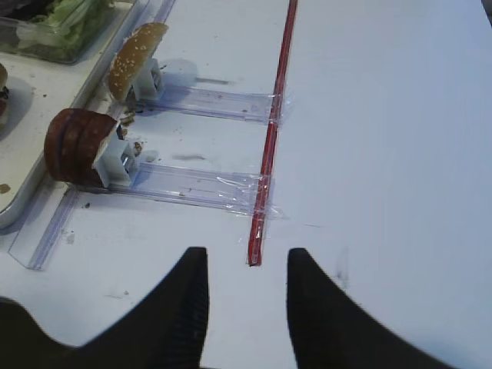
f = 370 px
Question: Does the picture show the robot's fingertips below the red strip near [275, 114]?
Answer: Yes.

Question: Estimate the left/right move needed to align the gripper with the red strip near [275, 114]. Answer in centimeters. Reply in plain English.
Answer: For the red strip near [275, 114]: 3.1 centimetres to the right.

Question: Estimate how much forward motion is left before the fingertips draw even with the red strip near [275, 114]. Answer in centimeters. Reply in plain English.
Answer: Around 29.1 centimetres to go.

